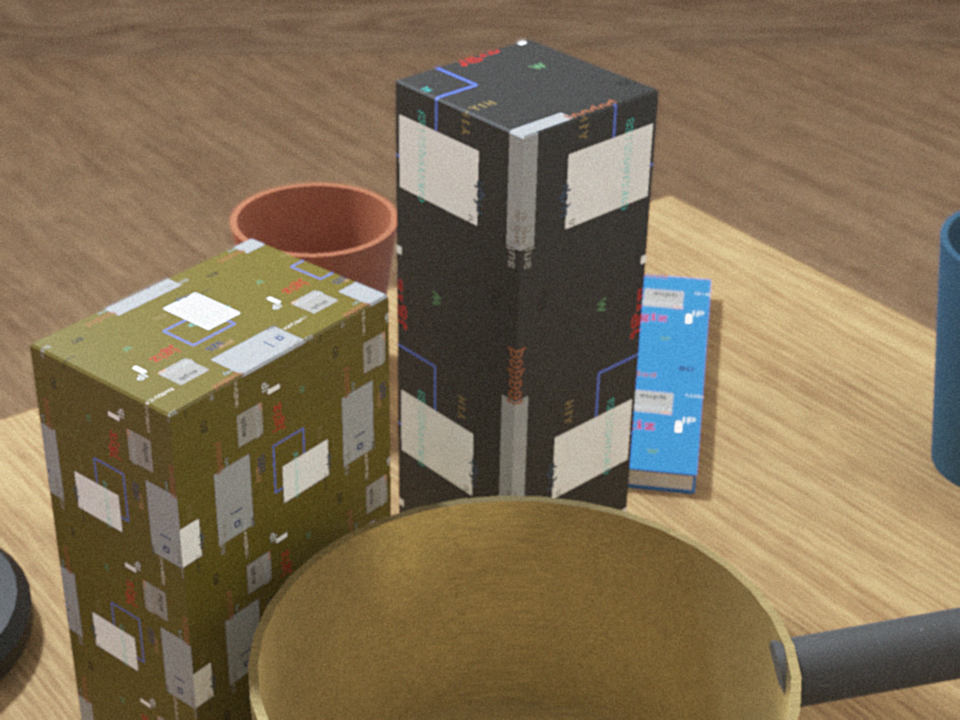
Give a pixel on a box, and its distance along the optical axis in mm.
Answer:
[206, 468], 525 mm

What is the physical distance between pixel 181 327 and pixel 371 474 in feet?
0.303

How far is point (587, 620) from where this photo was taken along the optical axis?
612 millimetres

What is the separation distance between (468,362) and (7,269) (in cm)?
241.7

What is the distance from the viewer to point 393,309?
35.57 inches

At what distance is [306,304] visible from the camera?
0.562 metres

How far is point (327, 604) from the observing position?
57.3 cm

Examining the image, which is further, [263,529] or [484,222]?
[484,222]

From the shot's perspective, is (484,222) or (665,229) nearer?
(484,222)

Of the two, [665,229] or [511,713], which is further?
[665,229]

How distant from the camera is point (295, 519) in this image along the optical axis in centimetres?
57.1

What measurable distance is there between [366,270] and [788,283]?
10.63 inches

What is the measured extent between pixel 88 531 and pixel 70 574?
2.8cm

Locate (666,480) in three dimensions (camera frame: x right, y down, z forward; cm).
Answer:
(8.4, 5.5, 76.2)

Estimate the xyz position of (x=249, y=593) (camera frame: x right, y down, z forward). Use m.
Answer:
(-0.077, 0.078, 0.564)

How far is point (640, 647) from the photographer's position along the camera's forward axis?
0.606 meters

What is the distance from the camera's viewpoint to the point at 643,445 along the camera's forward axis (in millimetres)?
775

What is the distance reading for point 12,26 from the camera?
3.729m
